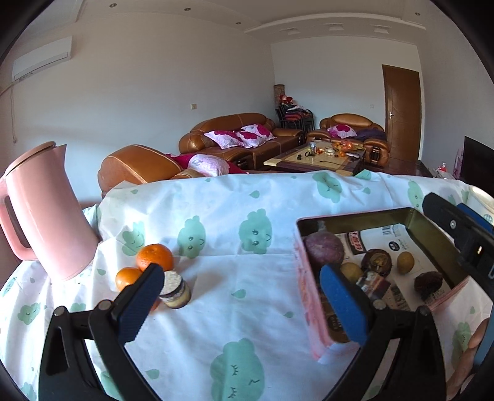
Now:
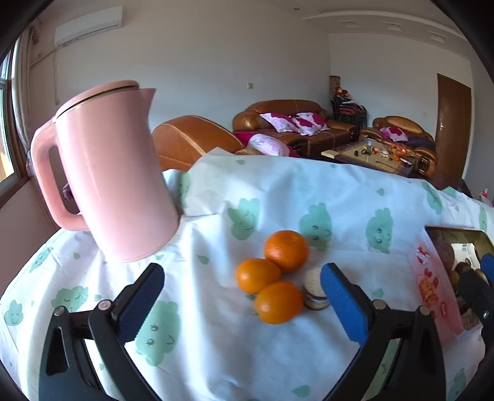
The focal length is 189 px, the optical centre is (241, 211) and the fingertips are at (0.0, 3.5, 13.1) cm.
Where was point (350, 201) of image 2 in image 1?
[223, 209]
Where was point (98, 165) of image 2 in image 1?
[35, 210]
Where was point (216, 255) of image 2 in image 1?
[110, 268]
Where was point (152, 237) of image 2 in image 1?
[77, 260]
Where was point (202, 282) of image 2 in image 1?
[97, 287]
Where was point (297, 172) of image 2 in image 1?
[176, 192]
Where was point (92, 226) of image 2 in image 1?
[39, 256]
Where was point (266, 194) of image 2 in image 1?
[149, 216]
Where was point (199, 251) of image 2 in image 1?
[99, 266]
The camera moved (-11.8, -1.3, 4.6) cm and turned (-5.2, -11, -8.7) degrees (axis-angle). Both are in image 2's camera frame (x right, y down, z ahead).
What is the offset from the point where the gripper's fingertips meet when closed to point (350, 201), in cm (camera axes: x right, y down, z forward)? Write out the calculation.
Match in image 1: (223, 209)
Lens distortion: too large to triangulate
Depth ≈ 21.9 cm
Right of the camera ≈ 14.4 cm
Down from the camera ≈ -1.3 cm
Offset = (right, down, depth) - fingertips = (14.4, -1.3, 21.9) - (0.0, 3.5, 13.1) = (14.4, -4.8, 8.8) cm
Would the fingertips close on that exact spot? no
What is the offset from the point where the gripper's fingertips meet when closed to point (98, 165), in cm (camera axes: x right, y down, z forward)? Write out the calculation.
Match in image 1: (35, 210)
Lens distortion: too large to triangulate
Depth ≈ 15.2 cm
Right of the camera ≈ -15.0 cm
Down from the camera ≈ -4.8 cm
Offset = (right, down, depth) - fingertips = (-15.0, -4.8, 15.2) - (0.0, 3.5, 13.1) = (-15.0, -8.3, 2.1) cm
Would the fingertips close on that exact spot? no
